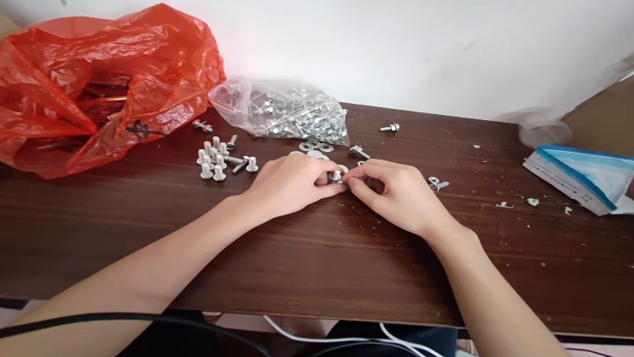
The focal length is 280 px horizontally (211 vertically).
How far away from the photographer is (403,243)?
0.307 metres

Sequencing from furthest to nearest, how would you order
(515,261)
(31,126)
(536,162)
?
(536,162)
(515,261)
(31,126)

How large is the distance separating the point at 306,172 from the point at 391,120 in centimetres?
26.6

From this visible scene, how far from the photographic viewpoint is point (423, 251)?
0.308 m

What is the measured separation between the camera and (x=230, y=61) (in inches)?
15.89

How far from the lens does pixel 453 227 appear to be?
0.881 feet

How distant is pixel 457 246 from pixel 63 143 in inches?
17.24

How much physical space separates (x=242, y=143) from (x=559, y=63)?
504mm

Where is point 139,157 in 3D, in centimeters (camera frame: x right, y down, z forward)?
(-21.4, -3.3, 32.2)

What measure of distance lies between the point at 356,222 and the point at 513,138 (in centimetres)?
39.3

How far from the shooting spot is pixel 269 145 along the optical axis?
38.2 centimetres

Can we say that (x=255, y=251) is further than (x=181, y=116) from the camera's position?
No

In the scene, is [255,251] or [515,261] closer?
[255,251]

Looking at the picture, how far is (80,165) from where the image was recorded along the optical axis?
0.280 metres

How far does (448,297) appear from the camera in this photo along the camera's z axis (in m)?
0.282

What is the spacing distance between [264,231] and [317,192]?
0.240 feet

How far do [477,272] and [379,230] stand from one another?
9.2 cm

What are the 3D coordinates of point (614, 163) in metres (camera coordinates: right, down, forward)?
(0.379, -0.028, 0.374)

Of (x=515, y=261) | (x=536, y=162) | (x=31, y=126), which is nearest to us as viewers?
(x=31, y=126)

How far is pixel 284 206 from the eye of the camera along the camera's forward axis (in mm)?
266

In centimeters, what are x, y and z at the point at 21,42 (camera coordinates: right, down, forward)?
(-30.2, -18.2, 24.2)

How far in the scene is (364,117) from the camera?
453 millimetres

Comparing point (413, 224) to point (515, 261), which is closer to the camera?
point (413, 224)
